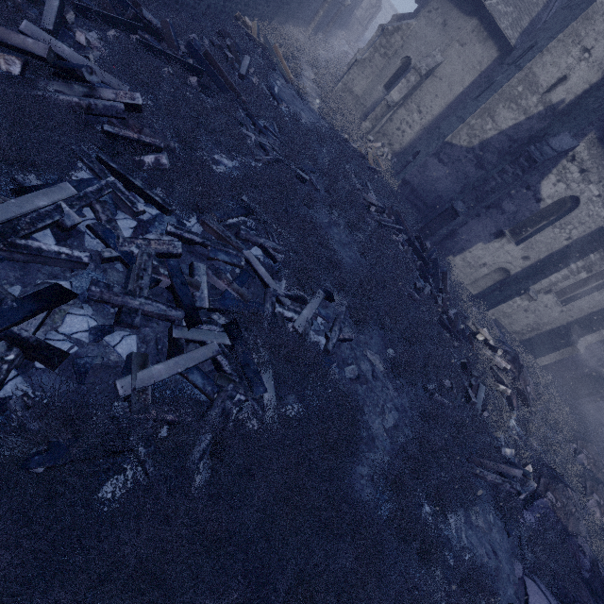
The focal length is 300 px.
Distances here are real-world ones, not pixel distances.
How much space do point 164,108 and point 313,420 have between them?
266 inches

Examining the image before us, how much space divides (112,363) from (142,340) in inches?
17.7

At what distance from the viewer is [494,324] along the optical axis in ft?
50.8

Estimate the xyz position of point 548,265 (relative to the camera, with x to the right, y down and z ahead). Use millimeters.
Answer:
(10866, -1600, 13297)

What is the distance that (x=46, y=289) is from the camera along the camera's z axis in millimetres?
3305

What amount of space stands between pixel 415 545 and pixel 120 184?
7.35 meters

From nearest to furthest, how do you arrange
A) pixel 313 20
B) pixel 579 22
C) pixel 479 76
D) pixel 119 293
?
1. pixel 119 293
2. pixel 579 22
3. pixel 479 76
4. pixel 313 20

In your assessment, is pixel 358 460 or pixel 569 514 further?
pixel 569 514

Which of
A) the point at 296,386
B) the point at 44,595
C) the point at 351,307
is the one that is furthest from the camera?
the point at 351,307

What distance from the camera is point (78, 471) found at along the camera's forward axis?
270 cm

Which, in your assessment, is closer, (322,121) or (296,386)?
(296,386)

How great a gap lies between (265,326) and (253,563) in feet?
9.97

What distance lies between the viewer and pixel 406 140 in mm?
17703

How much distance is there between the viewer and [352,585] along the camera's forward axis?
11.9 ft

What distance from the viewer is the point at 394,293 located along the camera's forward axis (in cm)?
856

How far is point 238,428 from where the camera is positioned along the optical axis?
157 inches

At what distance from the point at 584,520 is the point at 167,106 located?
15.8 m

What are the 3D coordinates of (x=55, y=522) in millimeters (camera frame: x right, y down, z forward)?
(-2067, 1846, 2529)

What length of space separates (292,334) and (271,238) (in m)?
2.44

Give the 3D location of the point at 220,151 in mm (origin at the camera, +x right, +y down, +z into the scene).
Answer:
(-1920, -3540, 7102)

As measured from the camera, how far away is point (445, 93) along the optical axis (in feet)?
52.4

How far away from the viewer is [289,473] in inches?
148

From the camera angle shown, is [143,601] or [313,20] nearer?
[143,601]
